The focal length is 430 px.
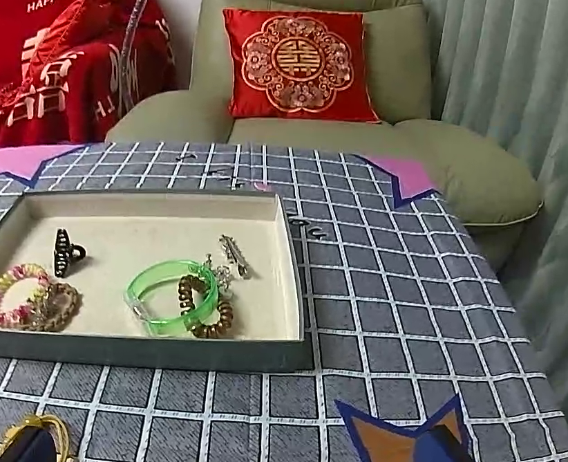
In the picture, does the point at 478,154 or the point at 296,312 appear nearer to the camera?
the point at 296,312

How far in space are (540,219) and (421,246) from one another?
62.9 cm

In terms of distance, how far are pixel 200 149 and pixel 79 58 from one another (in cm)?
56.8

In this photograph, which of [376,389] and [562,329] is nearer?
[376,389]

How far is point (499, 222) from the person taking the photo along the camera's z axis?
853 mm

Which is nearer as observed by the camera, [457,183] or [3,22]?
[457,183]

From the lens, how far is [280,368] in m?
0.298

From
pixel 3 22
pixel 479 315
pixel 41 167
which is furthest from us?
pixel 3 22

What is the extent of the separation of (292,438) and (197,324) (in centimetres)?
11.4

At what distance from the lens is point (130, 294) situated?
32.7 centimetres

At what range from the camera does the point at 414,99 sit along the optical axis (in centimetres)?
131.0

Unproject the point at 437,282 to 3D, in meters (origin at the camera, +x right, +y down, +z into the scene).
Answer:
(0.163, 0.049, 0.428)

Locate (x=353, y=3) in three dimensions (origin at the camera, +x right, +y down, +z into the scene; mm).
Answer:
(245, -761, 1259)

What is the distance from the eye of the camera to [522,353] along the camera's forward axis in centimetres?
34.8

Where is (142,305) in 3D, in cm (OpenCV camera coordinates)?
(-11.7, 6.0, 33.5)

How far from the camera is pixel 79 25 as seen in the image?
40.62 inches

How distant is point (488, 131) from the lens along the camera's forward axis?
46.33 inches

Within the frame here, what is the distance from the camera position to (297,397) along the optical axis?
28.4 cm

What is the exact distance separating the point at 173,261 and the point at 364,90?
3.244 feet

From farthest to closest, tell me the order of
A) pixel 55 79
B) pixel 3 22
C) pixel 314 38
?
pixel 3 22
pixel 314 38
pixel 55 79

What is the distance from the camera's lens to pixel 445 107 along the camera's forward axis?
4.572 feet

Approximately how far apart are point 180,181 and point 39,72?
2.289 feet

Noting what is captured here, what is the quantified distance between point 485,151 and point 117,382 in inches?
38.78
